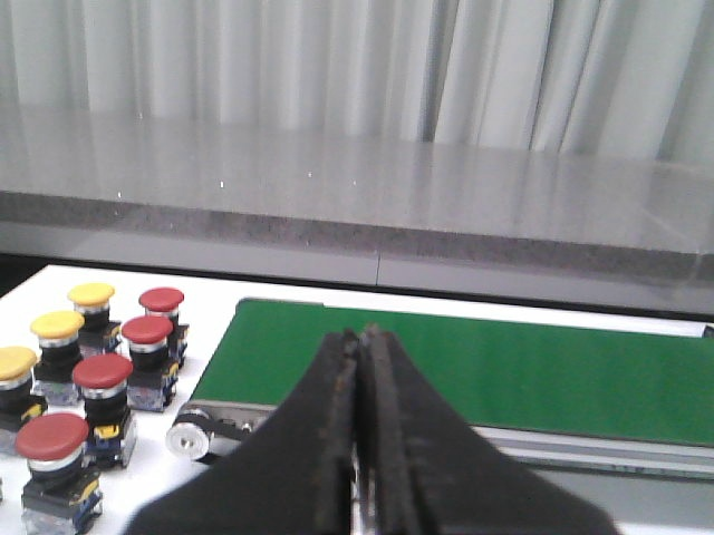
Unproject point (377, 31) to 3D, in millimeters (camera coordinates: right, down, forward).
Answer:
(41, -446, 1161)

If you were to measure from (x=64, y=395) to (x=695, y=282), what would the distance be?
68.7cm

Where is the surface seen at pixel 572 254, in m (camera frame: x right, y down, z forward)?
(0.257, 0.014, 0.656)

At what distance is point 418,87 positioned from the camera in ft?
3.883

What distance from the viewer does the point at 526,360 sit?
0.443 metres

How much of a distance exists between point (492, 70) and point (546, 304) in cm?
65.3

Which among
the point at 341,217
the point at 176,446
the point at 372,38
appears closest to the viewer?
the point at 176,446

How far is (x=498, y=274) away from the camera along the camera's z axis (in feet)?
2.223

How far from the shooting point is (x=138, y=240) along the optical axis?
68.1cm

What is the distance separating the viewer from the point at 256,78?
123.2cm

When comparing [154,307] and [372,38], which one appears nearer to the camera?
[154,307]

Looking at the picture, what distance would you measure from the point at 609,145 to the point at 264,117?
0.789m

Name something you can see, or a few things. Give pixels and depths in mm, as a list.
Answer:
- green conveyor belt (470, 362): 435 mm
- white worktop (152, 477): 392 mm

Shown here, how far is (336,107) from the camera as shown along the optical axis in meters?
1.234

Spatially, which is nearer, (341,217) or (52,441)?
(52,441)

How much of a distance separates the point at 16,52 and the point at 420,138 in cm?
89.8

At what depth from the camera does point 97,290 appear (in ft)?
1.603

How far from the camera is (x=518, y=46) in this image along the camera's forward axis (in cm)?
114.8
